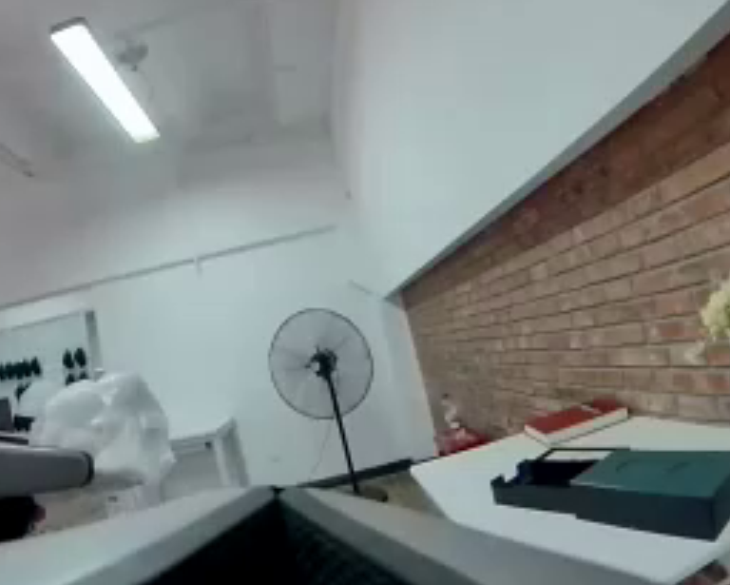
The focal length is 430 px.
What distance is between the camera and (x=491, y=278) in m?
1.86

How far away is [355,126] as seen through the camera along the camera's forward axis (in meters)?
2.94

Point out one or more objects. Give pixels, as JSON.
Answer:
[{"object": "box", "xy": [560, 483]}]

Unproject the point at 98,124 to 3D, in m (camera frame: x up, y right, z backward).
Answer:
(1.472, -2.253, -3.097)

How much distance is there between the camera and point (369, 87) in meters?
2.33

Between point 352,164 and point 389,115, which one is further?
point 352,164

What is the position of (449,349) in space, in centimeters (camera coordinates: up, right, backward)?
(-34.5, 51.4, -264.3)

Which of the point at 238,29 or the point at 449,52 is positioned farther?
the point at 238,29

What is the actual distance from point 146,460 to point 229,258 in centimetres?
348.5

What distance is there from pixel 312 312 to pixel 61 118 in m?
2.68

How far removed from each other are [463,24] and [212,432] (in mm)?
2893

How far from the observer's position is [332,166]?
12.368 ft

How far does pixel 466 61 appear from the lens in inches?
49.32

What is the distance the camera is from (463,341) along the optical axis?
7.758 ft

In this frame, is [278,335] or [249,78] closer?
[249,78]

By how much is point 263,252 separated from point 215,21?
6.220 feet

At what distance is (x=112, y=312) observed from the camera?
134.09 inches

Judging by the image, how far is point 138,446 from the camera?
26.3 cm
